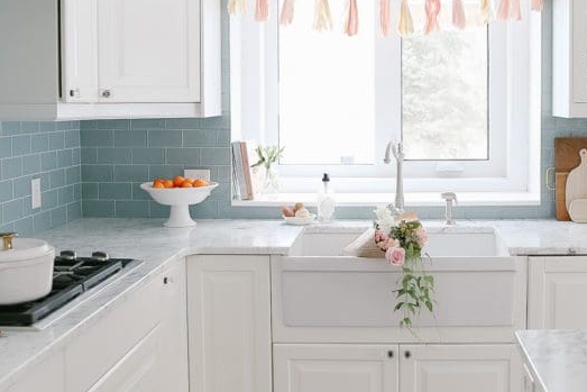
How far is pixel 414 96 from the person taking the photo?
359cm

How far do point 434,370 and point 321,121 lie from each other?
137cm

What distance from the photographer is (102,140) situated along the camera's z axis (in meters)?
3.50

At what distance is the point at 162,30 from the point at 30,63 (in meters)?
0.55

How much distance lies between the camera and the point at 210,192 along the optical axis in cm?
334

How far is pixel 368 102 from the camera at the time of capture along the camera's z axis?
3.64 m

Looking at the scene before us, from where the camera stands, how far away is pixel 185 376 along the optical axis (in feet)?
9.41

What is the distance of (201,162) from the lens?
3.44 meters

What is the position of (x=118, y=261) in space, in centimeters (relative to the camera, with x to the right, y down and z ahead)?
(-52, 19, 251)

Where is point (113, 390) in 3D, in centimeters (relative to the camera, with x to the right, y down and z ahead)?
(-46, 51, 219)

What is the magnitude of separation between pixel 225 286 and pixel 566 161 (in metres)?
1.51

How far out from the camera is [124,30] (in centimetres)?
283

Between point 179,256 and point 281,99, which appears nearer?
point 179,256

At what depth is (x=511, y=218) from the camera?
10.8 ft

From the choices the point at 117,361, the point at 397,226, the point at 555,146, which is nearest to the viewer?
the point at 117,361

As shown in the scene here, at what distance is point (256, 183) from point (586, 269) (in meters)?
1.47

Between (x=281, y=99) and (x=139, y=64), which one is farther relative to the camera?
(x=281, y=99)

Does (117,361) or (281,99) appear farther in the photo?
(281,99)

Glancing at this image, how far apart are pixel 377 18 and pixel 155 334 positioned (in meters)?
1.74

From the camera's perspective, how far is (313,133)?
3694 millimetres

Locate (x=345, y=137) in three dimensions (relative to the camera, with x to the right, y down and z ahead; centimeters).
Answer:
(24, -27, 367)

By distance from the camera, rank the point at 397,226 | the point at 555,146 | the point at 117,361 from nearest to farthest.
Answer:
the point at 117,361 < the point at 397,226 < the point at 555,146

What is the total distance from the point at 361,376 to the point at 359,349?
100 millimetres
